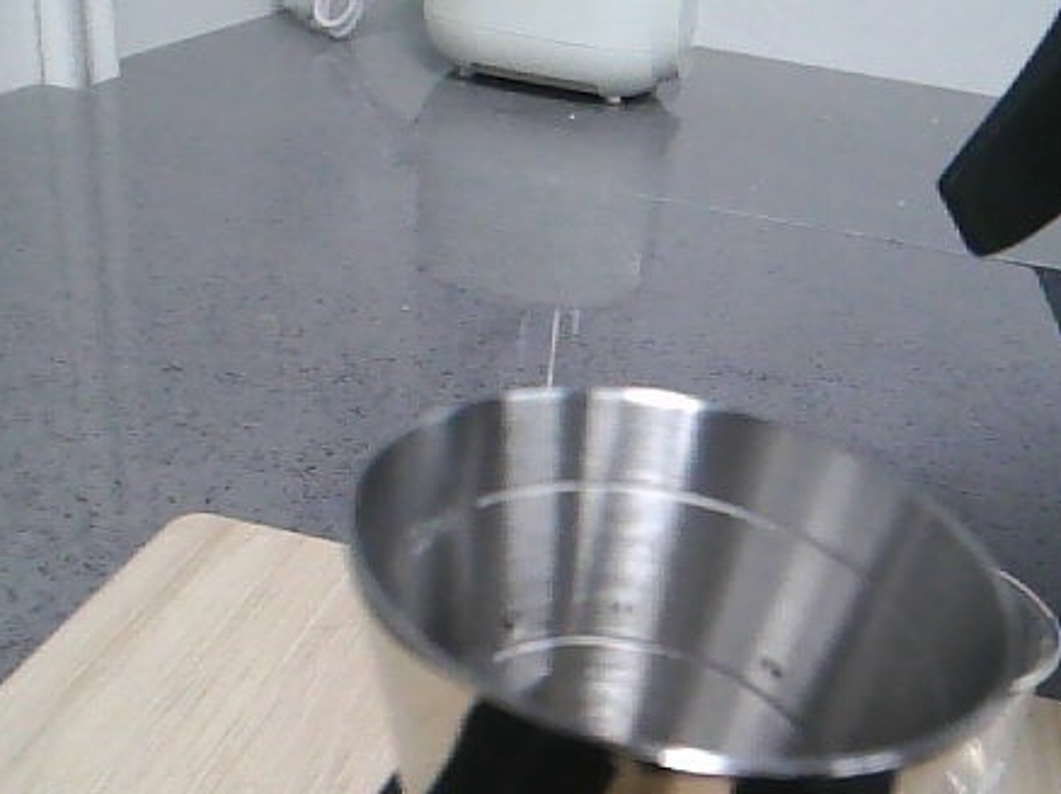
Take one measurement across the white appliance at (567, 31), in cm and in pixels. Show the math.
Physical size ≈ 20.0 cm
Endpoints: (429, 31), (691, 31)
Size in the image = 691 − 429 = 262 px
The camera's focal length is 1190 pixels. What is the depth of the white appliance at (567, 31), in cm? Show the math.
Depth = focal length × physical size ÷ size in the image = 1190 × 20.0 ÷ 262 = 90.8 cm
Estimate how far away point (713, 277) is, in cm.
62.0
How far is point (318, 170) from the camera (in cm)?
68.3
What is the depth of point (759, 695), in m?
0.10
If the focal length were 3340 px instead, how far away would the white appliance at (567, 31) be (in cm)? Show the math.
Depth = focal length × physical size ÷ size in the image = 3340 × 20.0 ÷ 262 = 255.0 cm
